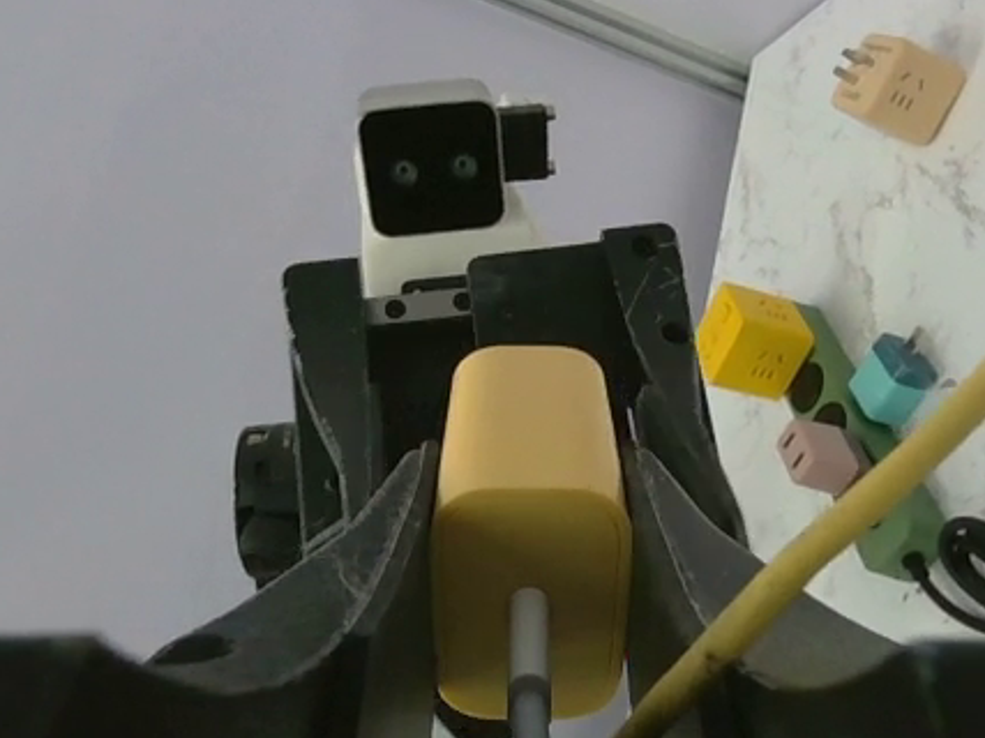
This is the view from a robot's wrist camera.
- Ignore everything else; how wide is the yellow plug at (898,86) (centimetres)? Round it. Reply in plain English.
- Close to 8 cm.
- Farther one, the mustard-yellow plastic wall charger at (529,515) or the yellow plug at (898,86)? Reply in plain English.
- It's the yellow plug.
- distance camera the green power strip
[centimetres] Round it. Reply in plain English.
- Its depth is about 62 cm.
